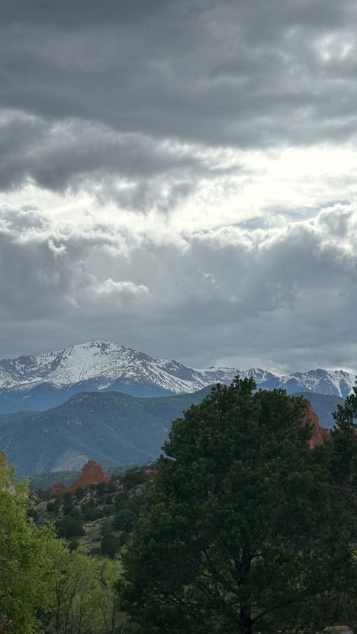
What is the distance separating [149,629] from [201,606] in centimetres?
361

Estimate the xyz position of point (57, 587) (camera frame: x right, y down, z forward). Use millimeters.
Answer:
(-10290, 22993, 71799)

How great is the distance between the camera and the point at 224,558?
51.8 meters

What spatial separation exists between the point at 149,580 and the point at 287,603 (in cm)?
877

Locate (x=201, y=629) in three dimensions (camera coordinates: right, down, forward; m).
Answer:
(1.40, 18.78, 50.77)

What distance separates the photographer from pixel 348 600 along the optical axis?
51.0 metres

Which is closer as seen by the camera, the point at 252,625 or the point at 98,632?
the point at 252,625

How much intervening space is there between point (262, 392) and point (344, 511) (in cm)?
960

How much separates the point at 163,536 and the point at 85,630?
85.6 ft

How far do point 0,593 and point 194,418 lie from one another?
16.9m

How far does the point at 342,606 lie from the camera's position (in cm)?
5093

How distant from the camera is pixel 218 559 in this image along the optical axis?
51.6 metres

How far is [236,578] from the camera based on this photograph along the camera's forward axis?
2075 inches

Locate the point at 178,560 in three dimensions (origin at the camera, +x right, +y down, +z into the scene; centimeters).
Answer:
(2, 1544, 5349)

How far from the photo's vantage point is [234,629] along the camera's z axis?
5180 cm

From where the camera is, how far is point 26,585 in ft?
176

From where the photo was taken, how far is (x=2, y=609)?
177ft

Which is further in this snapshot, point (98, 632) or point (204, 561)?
point (98, 632)

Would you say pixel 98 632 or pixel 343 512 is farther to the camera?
pixel 98 632

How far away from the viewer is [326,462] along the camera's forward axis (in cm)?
5659

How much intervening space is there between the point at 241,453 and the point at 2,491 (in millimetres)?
16283
